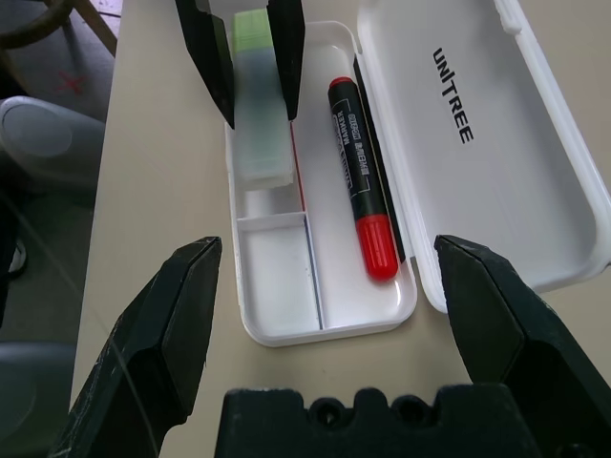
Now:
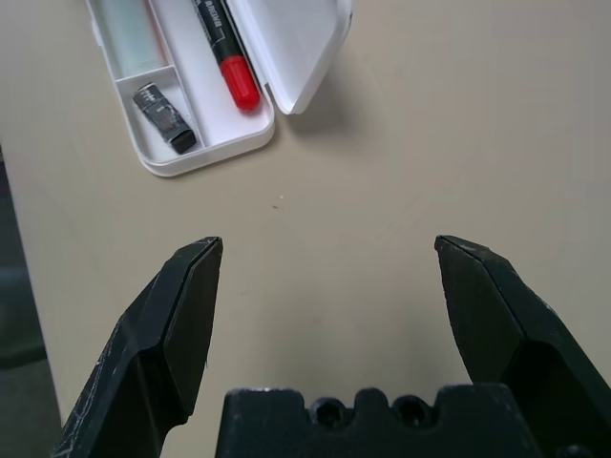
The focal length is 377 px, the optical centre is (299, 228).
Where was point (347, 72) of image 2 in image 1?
hidden
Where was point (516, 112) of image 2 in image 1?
out of view
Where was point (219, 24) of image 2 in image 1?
[366, 172]
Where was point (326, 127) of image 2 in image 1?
hidden
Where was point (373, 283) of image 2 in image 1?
out of view
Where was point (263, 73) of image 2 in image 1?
[411, 244]
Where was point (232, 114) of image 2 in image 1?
[360, 284]
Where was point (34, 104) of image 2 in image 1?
[144, 226]
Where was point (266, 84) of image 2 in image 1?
[413, 257]
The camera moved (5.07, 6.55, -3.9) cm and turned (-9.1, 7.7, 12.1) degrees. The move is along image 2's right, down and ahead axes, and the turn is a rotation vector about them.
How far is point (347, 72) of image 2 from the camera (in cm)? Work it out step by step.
Match in image 1: hidden, so can't triangulate
Estimated depth ≈ 25.9 cm
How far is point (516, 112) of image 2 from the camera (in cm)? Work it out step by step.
Match in image 1: out of view, so can't triangulate
Estimated depth ≈ 26.4 cm
